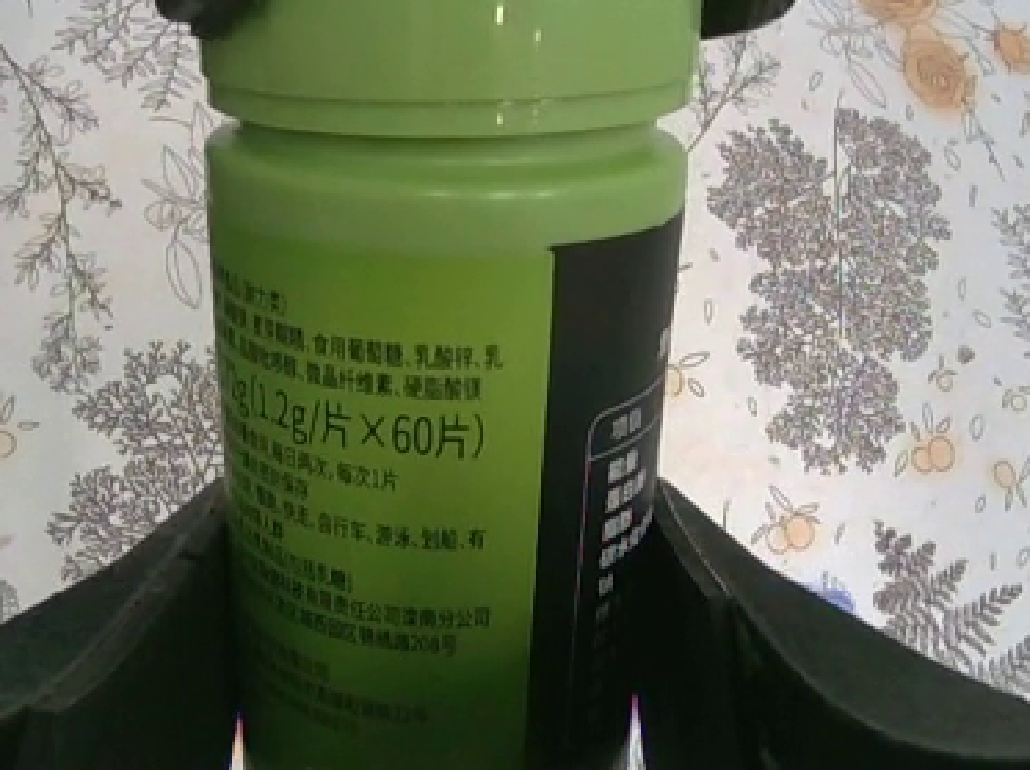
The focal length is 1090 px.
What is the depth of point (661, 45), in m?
0.095
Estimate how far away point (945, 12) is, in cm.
40.0
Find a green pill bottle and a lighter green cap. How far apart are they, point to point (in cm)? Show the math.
Green pill bottle: at (448, 183), depth ≈ 9.0 cm
Lighter green cap: at (412, 17), depth ≈ 8.6 cm
Difference in the image plane ≈ 1.3 cm
Depth difference = 9.0 − 8.6 = 0.4 cm
Distance = √(difference in the image plane² + depth difference²) = √(1.3² + 0.4²) = 1.4 cm
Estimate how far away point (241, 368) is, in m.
0.106
